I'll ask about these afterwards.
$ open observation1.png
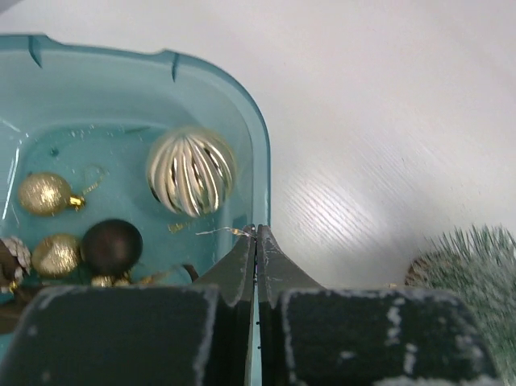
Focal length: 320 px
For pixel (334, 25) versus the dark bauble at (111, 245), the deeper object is pixel (334, 25).
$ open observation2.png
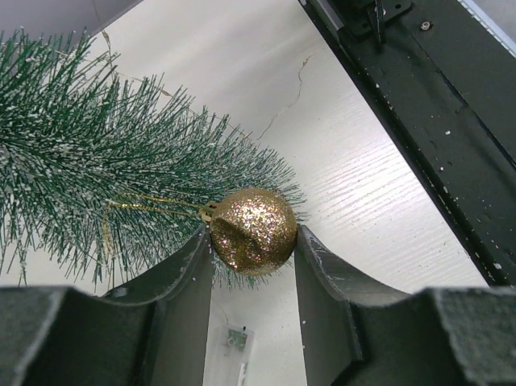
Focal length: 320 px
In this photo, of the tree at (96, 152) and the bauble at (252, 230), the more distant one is the tree.
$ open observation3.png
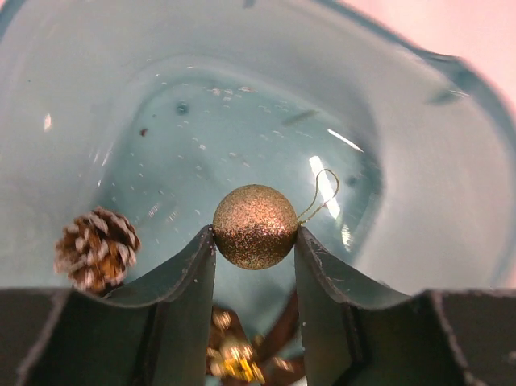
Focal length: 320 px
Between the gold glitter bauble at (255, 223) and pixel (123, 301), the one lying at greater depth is the gold glitter bauble at (255, 223).
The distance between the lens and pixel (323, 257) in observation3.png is 104 mm.
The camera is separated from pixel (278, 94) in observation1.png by 337 mm.
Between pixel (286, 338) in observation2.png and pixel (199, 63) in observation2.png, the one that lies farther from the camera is pixel (199, 63) in observation2.png.
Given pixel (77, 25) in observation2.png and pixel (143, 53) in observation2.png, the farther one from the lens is pixel (77, 25) in observation2.png.
